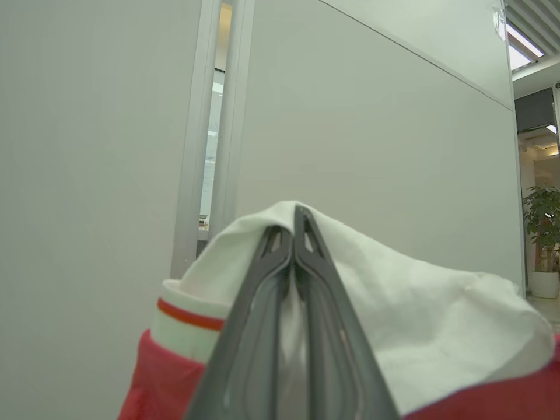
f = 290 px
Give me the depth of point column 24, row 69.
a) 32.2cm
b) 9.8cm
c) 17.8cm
a
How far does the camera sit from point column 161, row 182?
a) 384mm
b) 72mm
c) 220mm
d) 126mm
a
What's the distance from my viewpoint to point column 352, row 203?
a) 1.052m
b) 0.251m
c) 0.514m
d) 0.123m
c
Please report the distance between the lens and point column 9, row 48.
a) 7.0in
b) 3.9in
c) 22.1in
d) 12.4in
d
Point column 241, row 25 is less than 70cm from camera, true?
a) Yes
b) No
a
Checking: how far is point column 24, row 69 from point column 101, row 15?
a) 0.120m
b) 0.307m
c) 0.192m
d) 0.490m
a
